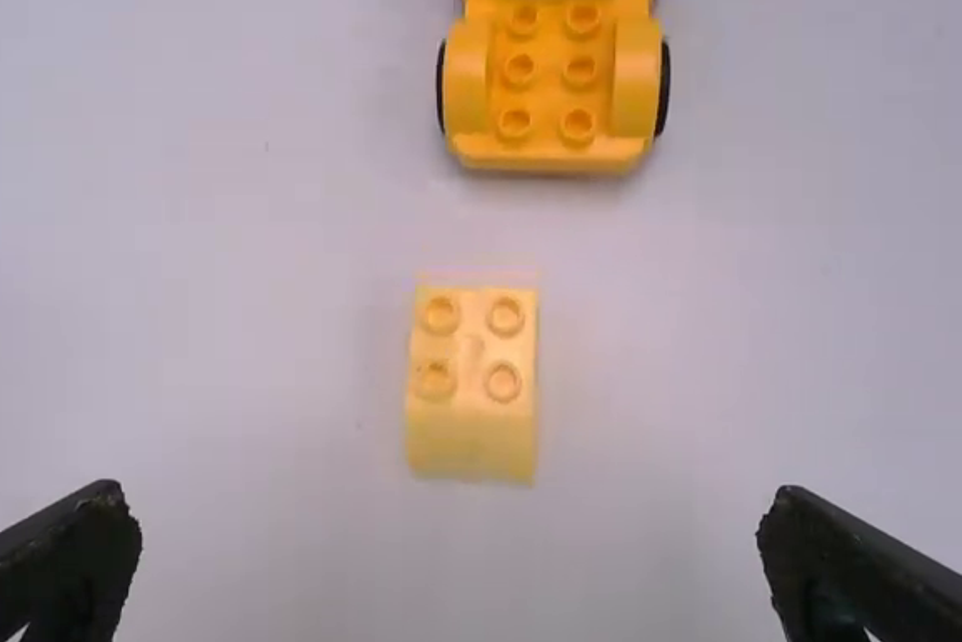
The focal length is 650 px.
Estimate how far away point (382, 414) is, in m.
0.180
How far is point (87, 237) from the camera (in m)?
0.209
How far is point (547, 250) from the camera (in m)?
0.185
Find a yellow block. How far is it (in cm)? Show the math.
Location: (470, 407)
Edge pixels: (469, 479), (477, 287)
Span in the image = √((477 − 469)² + (479 − 287)²) = 192 px
Real span ≈ 4.8 cm
Distance = focal length × real span ÷ span in the image = 650 × 4.8 ÷ 192 = 16.2 cm
